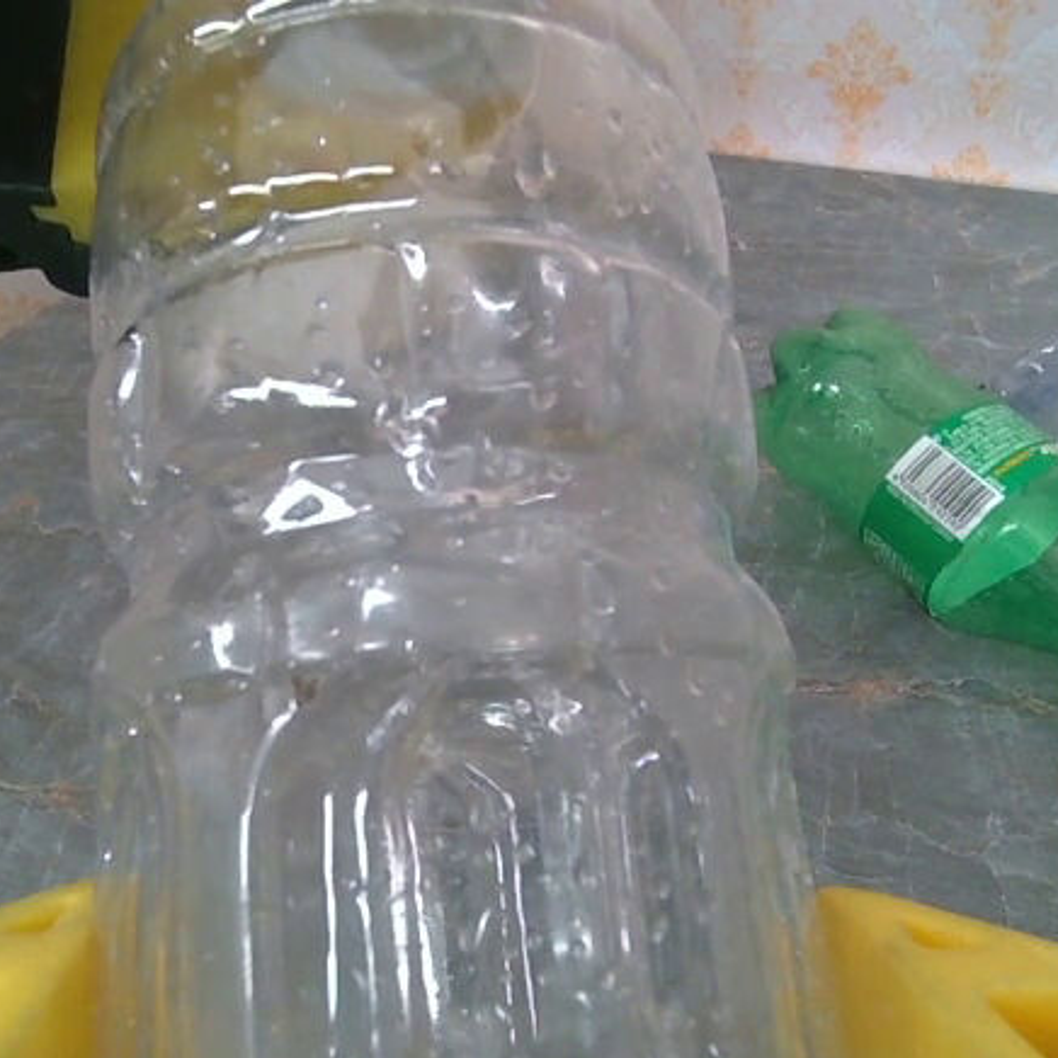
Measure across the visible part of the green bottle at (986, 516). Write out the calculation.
True span ≈ 6.0 cm
Opposite edges: (925, 604), (1046, 434)
Apparent span = sqrt((1046 - 925)^2 + (604 - 434)^2) = 209 px
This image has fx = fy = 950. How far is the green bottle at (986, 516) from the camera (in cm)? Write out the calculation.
Distance = focal length * true span / apparent span = 950 * 6.0 / 209 = 27.3 cm
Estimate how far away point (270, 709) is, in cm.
6.8
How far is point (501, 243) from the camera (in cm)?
8.1
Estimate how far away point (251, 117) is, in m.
0.084
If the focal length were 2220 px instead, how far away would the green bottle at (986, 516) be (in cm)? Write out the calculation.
Distance = focal length * true span / apparent span = 2220 * 6.0 / 209 = 63.7 cm
